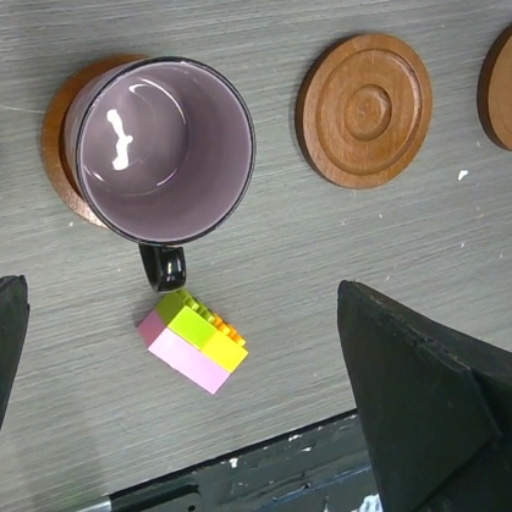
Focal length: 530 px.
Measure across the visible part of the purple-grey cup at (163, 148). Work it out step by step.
Real size ≈ 9.1 cm
Opposite edges: (104, 74), (221, 221)
Size in the image = √((221 - 104)² + (221 - 74)²) = 188 px
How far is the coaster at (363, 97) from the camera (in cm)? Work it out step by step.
Real size ≈ 10.8 cm
Opposite edges: (364, 34), (364, 187)
Size in the image = 187 - 34 = 153 px
Distance = focal length × real size / size in the image = 530 × 10.8 / 153 = 37.4 cm
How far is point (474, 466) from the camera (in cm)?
7.7
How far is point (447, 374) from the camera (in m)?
0.09
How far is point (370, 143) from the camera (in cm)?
38.6
